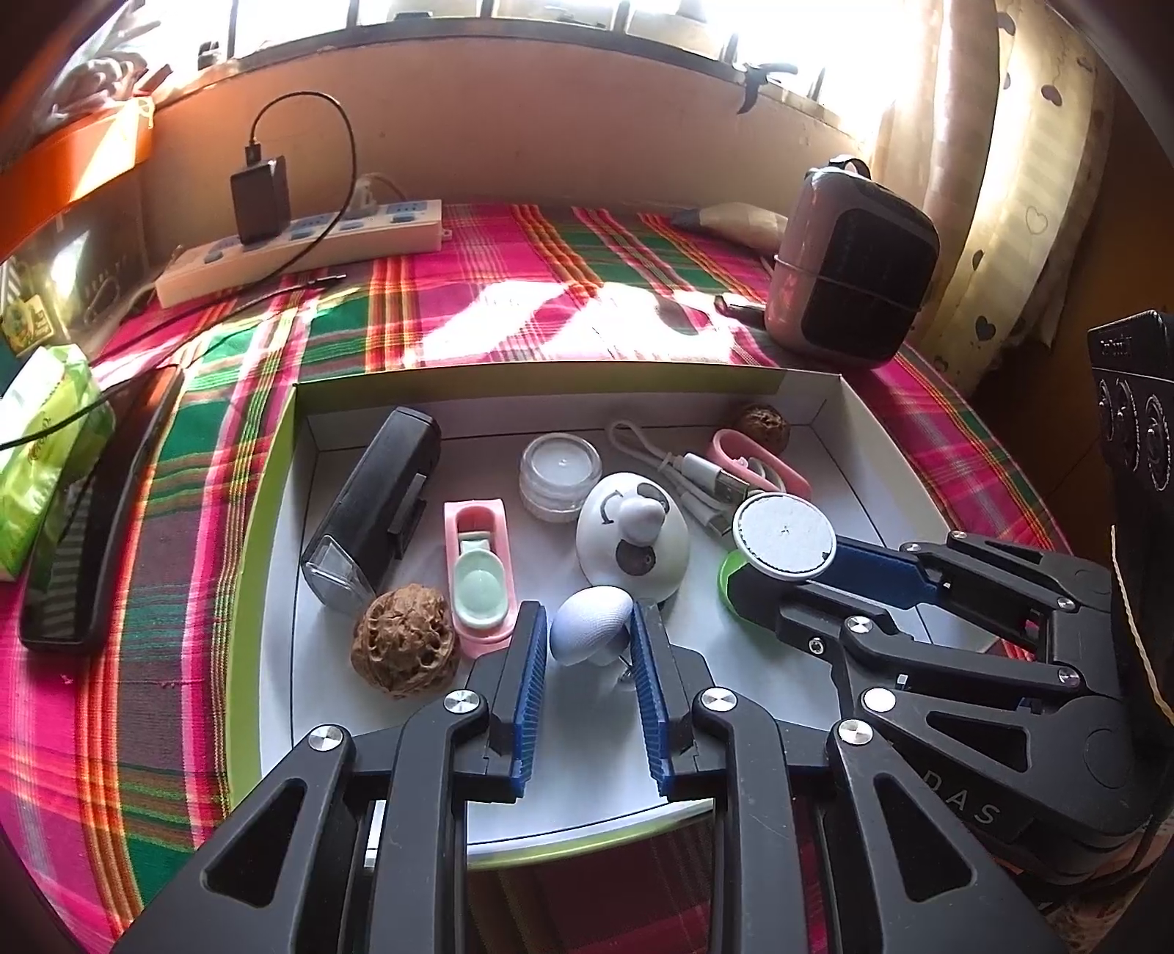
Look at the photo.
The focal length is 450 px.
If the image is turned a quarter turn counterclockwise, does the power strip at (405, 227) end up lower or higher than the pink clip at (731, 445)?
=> Lower.
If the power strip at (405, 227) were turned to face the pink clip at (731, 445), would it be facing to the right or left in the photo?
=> Right.
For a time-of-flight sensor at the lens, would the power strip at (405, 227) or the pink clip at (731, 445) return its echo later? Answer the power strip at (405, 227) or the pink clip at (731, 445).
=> The power strip.
